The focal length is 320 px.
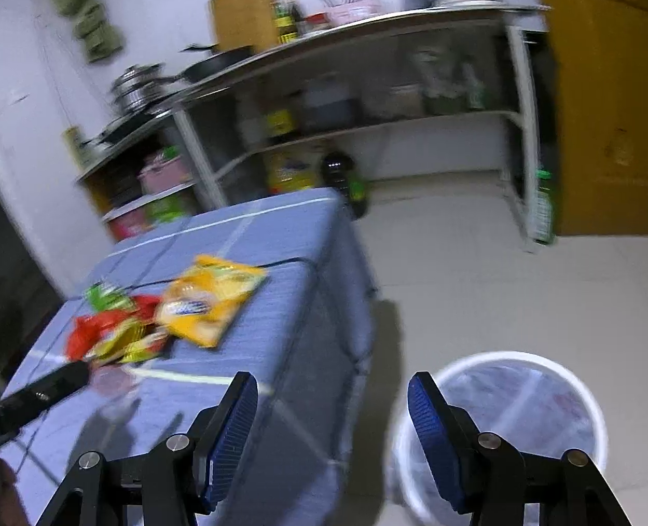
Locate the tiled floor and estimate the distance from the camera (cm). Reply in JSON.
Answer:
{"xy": [514, 289], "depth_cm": 75.4}

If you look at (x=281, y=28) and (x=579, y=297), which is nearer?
(x=579, y=297)

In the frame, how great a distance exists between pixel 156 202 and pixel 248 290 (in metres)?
1.135

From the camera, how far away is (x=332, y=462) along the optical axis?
1.007 ft

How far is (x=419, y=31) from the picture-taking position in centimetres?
81.3

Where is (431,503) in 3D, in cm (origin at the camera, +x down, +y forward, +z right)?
(24.3, 24.5, 11.1)

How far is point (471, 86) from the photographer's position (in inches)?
33.50

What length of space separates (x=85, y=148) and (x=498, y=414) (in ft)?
5.657

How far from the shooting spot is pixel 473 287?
2.659 ft

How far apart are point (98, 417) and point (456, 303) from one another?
2.613 ft

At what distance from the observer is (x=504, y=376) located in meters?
0.340

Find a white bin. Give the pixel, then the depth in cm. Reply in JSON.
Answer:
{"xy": [587, 408], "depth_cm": 24.0}

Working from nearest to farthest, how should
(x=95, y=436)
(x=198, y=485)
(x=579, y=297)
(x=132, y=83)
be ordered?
(x=198, y=485), (x=95, y=436), (x=579, y=297), (x=132, y=83)

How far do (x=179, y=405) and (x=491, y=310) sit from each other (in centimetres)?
73.6

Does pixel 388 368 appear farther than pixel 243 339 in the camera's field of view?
Yes

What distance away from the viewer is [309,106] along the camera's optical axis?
1074mm

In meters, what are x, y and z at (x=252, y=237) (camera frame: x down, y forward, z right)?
(-0.036, 0.440, -0.100)

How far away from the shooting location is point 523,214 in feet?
3.028

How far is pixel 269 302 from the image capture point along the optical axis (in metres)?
0.305
